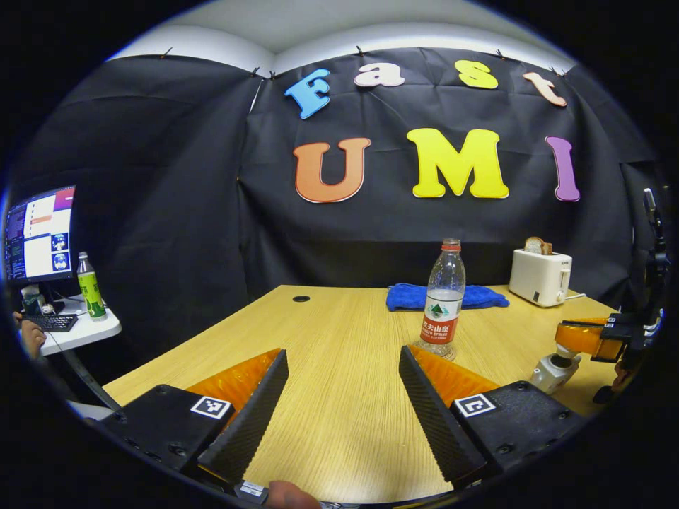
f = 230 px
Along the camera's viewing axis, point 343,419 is 7.5 inches out.
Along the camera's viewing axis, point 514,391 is 2.1 inches out.
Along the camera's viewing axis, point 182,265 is 24.3 inches out.
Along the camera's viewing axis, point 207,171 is 27.1 inches out.
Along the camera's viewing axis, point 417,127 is 26.7 inches out.
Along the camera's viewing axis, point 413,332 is 16.2 inches out.
